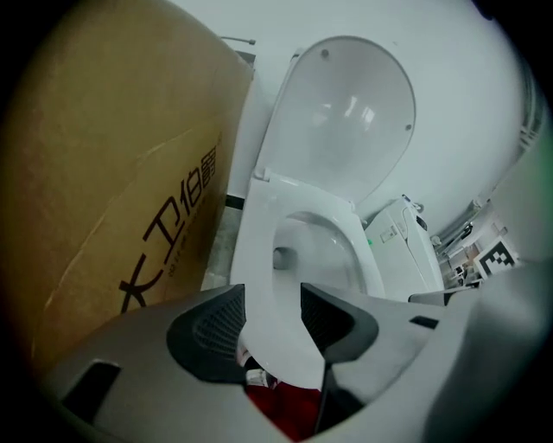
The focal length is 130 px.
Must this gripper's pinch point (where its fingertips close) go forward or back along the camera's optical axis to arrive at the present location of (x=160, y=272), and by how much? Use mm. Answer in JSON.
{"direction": "forward", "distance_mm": 30}

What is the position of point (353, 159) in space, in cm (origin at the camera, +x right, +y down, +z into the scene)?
(20.4, -15.9, 28.9)

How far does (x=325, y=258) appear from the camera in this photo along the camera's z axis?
0.406m

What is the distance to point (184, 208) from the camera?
0.632 feet

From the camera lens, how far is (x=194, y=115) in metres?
0.128

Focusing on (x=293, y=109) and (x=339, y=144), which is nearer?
(x=293, y=109)

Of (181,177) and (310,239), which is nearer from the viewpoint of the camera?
(181,177)

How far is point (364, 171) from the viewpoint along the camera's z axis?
1.019 ft

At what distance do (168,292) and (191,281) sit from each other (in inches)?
5.56

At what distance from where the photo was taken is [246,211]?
0.767 ft

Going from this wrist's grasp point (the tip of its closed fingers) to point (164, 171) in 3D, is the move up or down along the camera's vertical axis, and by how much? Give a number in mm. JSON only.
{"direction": "up", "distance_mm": 109}

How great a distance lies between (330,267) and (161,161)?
45.1 centimetres

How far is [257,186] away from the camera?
11.02 inches

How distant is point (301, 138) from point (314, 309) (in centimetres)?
30.4

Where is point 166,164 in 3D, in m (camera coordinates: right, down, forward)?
(-0.120, -0.063, 0.114)

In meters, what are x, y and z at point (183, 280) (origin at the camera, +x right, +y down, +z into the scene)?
(-0.200, 0.131, 0.239)

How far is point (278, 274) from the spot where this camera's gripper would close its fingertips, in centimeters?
34.5

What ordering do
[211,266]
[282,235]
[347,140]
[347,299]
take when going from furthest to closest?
[211,266]
[282,235]
[347,140]
[347,299]

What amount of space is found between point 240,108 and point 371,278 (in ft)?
2.015

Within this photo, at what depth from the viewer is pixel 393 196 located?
668mm

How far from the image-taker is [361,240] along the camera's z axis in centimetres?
32.4

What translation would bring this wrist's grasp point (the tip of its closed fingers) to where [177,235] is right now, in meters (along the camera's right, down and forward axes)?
(-0.167, -0.030, 0.075)

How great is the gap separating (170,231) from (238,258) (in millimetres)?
107

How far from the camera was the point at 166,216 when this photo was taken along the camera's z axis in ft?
0.467

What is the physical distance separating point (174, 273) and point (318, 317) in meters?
0.240

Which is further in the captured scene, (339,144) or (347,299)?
(339,144)

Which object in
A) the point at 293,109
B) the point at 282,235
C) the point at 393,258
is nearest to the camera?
the point at 293,109
